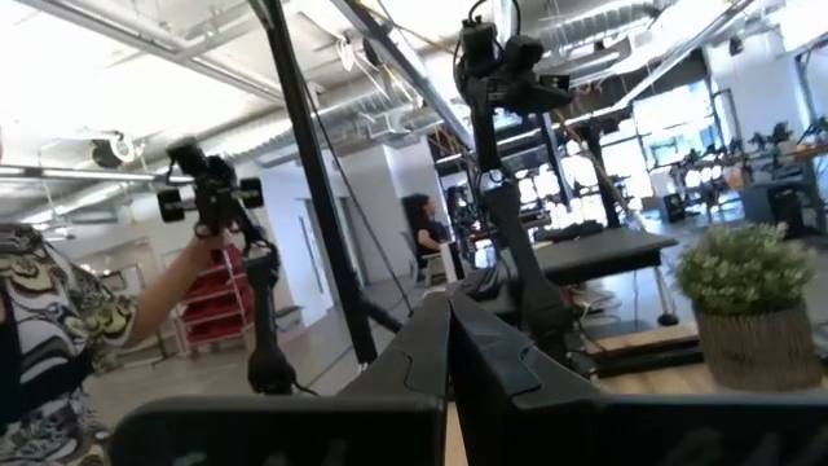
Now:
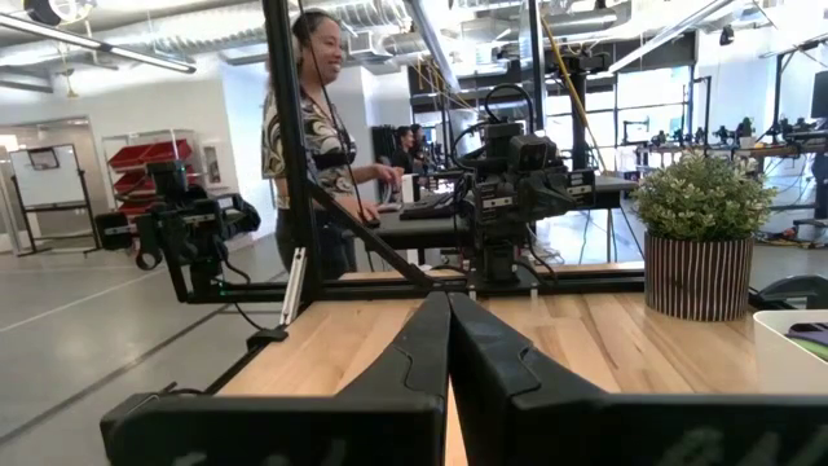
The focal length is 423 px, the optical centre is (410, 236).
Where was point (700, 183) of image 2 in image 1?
[733, 257]
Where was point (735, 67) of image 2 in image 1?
[753, 73]
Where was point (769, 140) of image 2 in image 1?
[811, 140]
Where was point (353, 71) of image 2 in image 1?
[377, 150]
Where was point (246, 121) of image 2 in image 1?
[286, 216]
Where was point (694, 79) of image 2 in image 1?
[713, 93]
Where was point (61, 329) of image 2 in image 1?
hidden
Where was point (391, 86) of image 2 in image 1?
[414, 156]
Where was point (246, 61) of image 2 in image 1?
[278, 162]
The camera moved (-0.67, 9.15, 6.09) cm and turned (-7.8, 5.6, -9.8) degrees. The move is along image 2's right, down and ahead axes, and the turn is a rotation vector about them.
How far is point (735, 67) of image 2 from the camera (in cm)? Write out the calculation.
Same point in image 1: (753, 73)
Lens distortion: small
With the camera's turn undone = (753, 73) rotated by (7.8, -5.6, 9.8) degrees = (731, 76)
Parallax in y = 76 − 67 = 9 px, too small to triangulate
Depth ≈ 455.9 cm
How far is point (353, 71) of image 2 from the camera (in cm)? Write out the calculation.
Same point in image 1: (377, 150)
Lens distortion: small
With the camera's turn undone = (377, 150) rotated by (7.8, -5.6, 9.8) degrees = (354, 79)
Parallax in y = 79 − 71 = 8 px, too small to triangulate
Depth ≈ 496.9 cm
